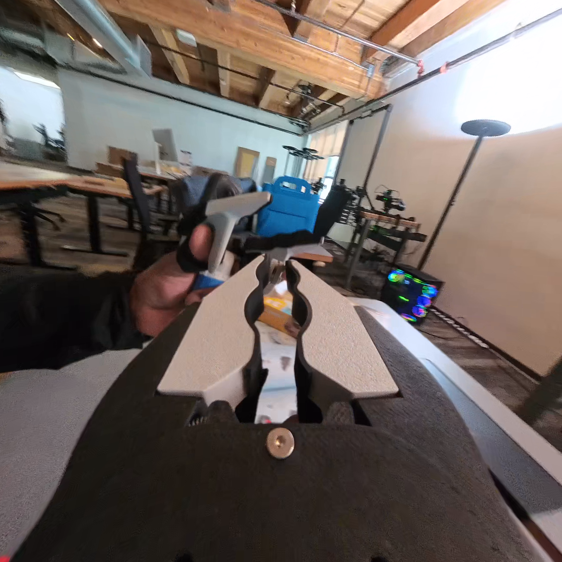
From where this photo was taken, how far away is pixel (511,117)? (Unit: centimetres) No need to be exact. 226 centimetres
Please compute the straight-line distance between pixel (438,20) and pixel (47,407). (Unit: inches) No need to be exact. 180 inches
